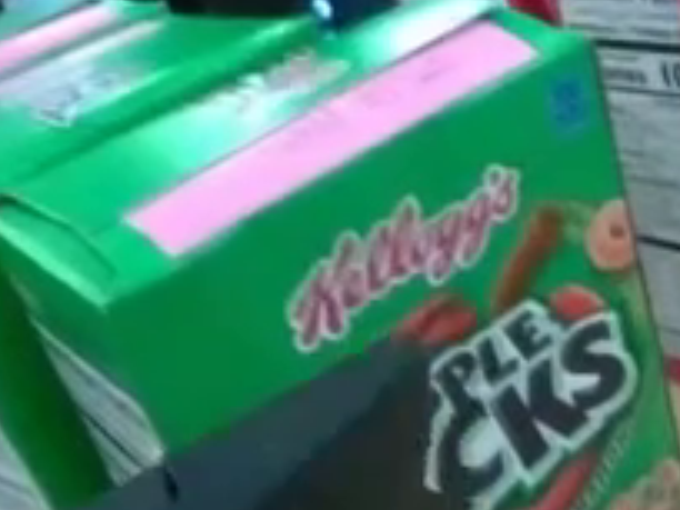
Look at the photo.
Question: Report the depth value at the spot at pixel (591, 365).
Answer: 16.3 cm.

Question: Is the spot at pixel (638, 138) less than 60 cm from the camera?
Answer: Yes.

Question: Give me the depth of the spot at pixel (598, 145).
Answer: 15.3 cm.

